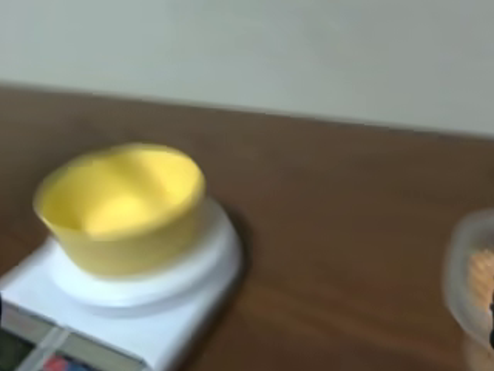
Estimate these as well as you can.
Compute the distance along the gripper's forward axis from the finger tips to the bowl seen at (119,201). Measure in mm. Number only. 276
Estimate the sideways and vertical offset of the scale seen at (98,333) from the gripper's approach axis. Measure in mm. 92 left; 193 down
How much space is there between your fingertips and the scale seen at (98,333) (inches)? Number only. 11
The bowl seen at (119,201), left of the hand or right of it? left
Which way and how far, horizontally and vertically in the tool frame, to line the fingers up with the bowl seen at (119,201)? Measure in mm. 98 left; 161 down
